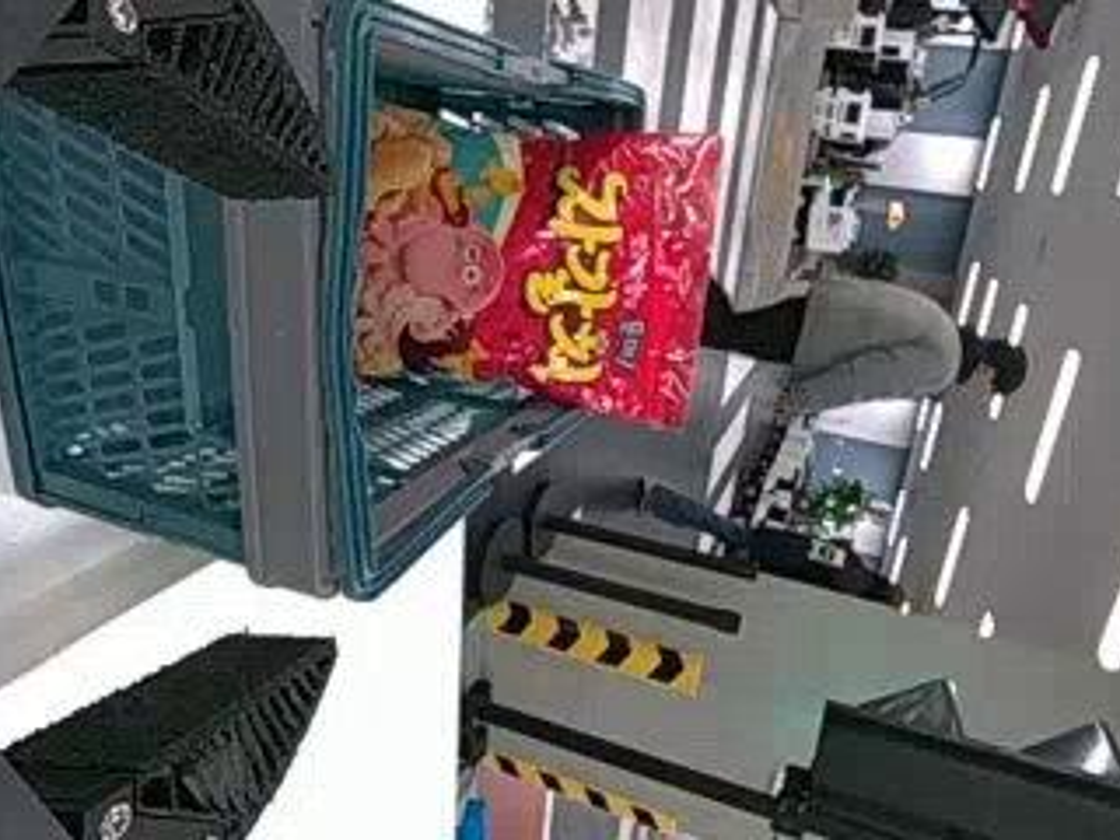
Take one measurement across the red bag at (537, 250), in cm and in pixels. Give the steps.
True span ≈ 14.4 cm
Edges: (525, 385), (547, 141)
Apparent span = √((547 - 525)² + (385 - 141)²) = 245 px
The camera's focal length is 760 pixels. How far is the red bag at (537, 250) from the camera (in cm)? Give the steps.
Depth = focal length × true span / apparent span = 760 × 14.4 / 245 = 44.7 cm
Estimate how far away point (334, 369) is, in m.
0.243
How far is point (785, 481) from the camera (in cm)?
1089.3
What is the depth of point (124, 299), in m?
0.265
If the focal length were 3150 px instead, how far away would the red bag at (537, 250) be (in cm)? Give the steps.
Depth = focal length × true span / apparent span = 3150 × 14.4 / 245 = 185.1 cm
